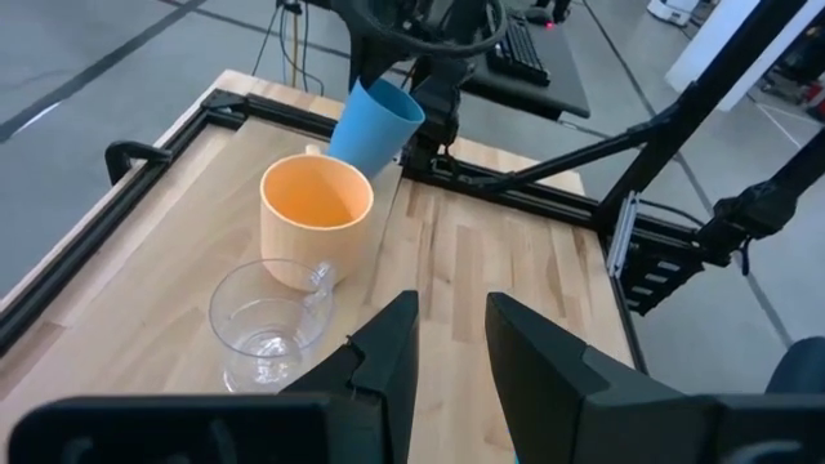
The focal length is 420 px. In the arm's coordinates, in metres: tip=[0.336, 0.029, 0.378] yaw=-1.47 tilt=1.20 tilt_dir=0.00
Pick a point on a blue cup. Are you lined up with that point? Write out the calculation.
Blue cup: pixel (382, 117)
Spot straight below the gripper: below the picture
Error right in the picture ≈ -0.017 m
Error up in the picture ≈ 0.301 m
Picture right, in the arm's axes = (cos(yaw), sin(yaw)) = (cos(-1.47), sin(-1.47)) = (0.101, -0.995)
Picture up, in the arm's axes = (-sin(yaw), cos(yaw)) = (0.995, 0.101)
Move = error right × picture right + error up × picture up = -0.017 × (0.101, -0.995) + 0.301 × (0.995, 0.101) = (0.298, 0.047) m
Goal = tip + move = (0.336, 0.029) + (0.298, 0.047) = (0.634, 0.076) m
Distance to move = √(0.298² + 0.047²) = 0.302 m
Lined up (within 0.02 m)? 0.302 ≥ 0.02, so no
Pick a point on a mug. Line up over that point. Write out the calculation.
Mug: pixel (316, 191)
Spot straight below the gripper: below the picture
Error right in the picture ≈ -0.061 m
Error up in the picture ≈ 0.222 m
Picture right, in the arm's axes = (cos(yaw), sin(yaw)) = (cos(-1.47), sin(-1.47)) = (0.101, -0.995)
Picture up, in the arm's axes = (-sin(yaw), cos(yaw)) = (0.995, 0.101)
Move = error right × picture right + error up × picture up = -0.061 × (0.101, -0.995) + 0.222 × (0.995, 0.101) = (0.215, 0.083) m
Goal = tip + move = (0.336, 0.029) + (0.215, 0.083) = (0.551, 0.112) m
Distance to move = √(0.215² + 0.083²) = 0.230 m
Already lined up (within 0.02 m)? 0.230 ≥ 0.02, so no
